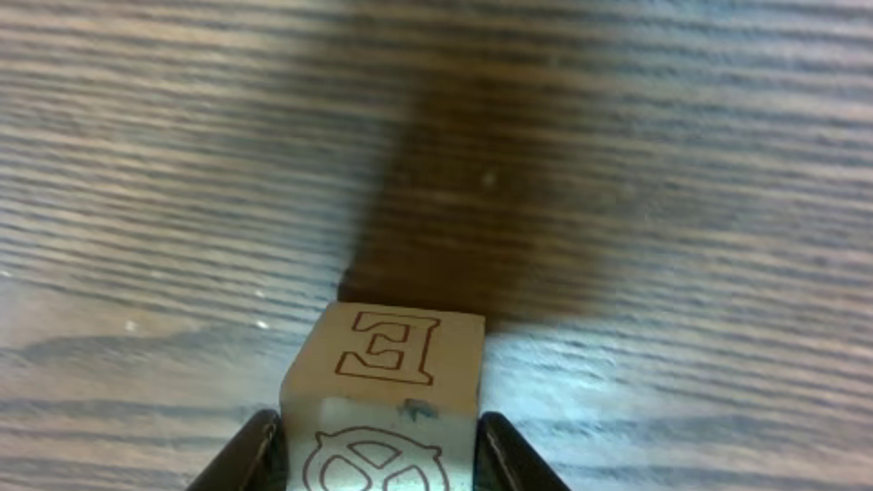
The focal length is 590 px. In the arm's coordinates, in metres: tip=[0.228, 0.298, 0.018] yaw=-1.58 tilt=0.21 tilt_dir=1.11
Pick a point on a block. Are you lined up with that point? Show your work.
Block: pixel (381, 383)
Going straight down, the gripper lands at: (377, 445)
Error right in the picture ≈ 0.001 m
Error up in the picture ≈ 0.013 m
Picture right, in the arm's axes = (cos(yaw), sin(yaw)) = (cos(-1.58), sin(-1.58)) = (-0.009, -1.000)
Picture up, in the arm's axes = (-sin(yaw), cos(yaw)) = (1.000, -0.009)
Move = error right × picture right + error up × picture up = 0.001 × (-0.009, -1.000) + 0.013 × (1.000, -0.009) = (0.013, -0.001) m
Target = tip + move = (0.228, 0.298) + (0.013, -0.001) = (0.241, 0.297) m
Length of the move = √(0.013² + (-0.001)²) = 0.013 m
Lined up (within 0.02 m)? 0.013 < 0.02, so yes
